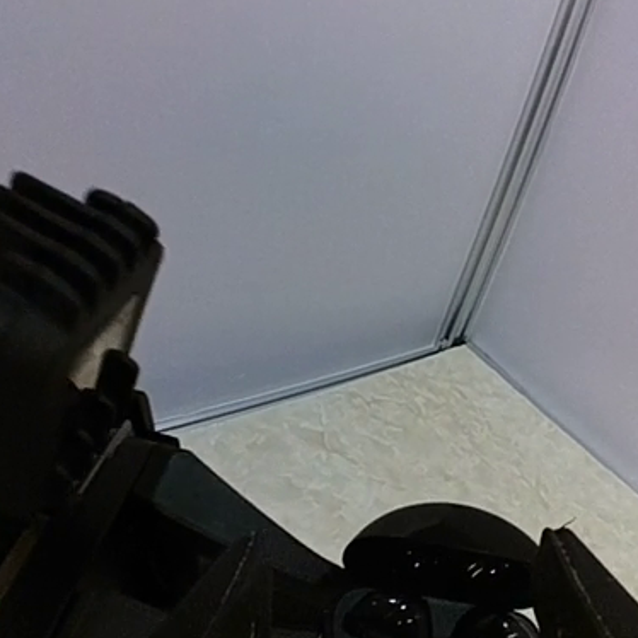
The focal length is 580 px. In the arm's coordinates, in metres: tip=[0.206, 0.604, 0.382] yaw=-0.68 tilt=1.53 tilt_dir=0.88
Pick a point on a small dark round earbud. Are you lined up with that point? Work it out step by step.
Small dark round earbud: pixel (391, 623)
Spot straight below the gripper: (371, 628)
Offset right in the picture ≈ 0.004 m
Offset up in the picture ≈ 0.001 m
Picture right, in the arm's axes = (cos(yaw), sin(yaw)) = (cos(-0.68), sin(-0.68)) = (0.778, -0.629)
Picture up, in the arm's axes = (-sin(yaw), cos(yaw)) = (0.629, 0.778)
Move = offset right × picture right + offset up × picture up = 0.004 × (0.778, -0.629) + 0.001 × (0.629, 0.778) = (0.004, -0.002) m
New position = tip + move = (0.206, 0.604) + (0.004, -0.002) = (0.210, 0.602) m
Length of the move = √(0.004² + (-0.002)²) = 0.004 m
Lined up (within 0.02 m)? 0.004 < 0.02, so yes
